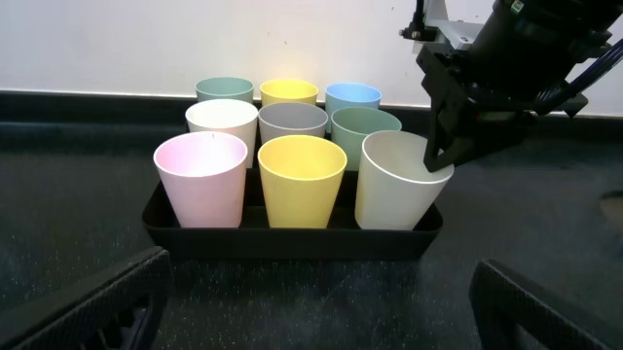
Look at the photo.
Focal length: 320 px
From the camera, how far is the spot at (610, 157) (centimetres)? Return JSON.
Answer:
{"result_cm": 50.7}
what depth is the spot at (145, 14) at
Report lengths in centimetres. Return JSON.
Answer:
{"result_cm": 40.7}
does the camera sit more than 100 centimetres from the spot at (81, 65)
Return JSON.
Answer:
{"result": false}
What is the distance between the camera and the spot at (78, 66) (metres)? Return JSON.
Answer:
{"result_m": 0.438}
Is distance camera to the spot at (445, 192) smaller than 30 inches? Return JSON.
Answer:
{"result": true}
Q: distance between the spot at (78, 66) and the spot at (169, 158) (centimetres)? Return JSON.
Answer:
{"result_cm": 30.2}
